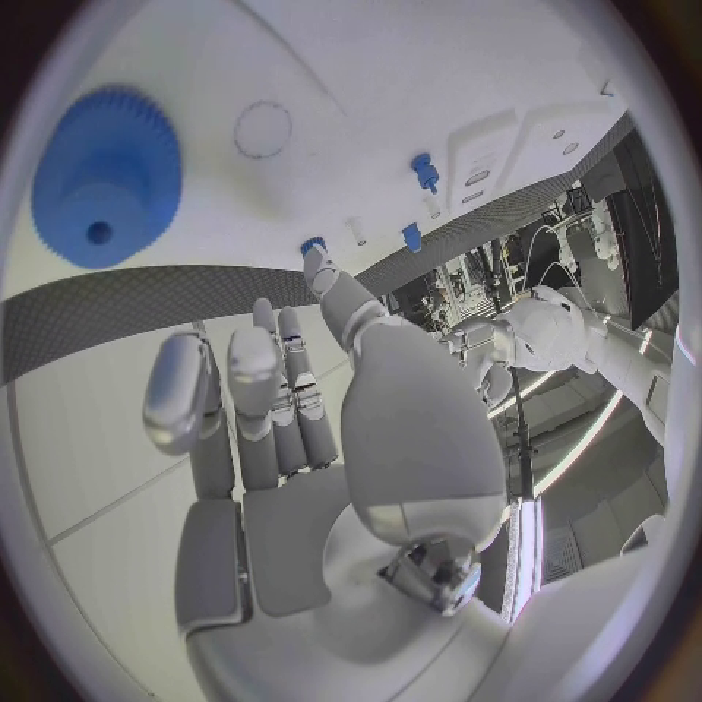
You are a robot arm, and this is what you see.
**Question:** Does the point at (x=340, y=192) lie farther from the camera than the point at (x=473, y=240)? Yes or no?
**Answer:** no

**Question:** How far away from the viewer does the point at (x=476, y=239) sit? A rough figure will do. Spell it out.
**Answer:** three hundred ninety-two millimetres

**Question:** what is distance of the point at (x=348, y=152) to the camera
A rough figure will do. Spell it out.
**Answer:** eighty-six millimetres

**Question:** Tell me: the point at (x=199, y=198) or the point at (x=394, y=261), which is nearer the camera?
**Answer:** the point at (x=199, y=198)

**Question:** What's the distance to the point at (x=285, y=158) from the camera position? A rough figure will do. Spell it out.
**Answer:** seventy-five millimetres

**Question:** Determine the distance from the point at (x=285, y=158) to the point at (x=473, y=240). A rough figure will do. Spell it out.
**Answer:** four hundred ninety-seven millimetres

